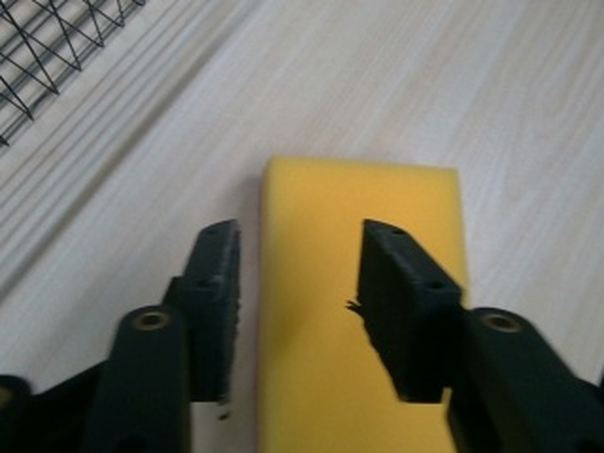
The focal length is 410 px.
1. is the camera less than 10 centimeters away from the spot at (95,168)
no
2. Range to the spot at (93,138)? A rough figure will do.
0.15 meters
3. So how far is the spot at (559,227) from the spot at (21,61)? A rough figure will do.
0.24 meters
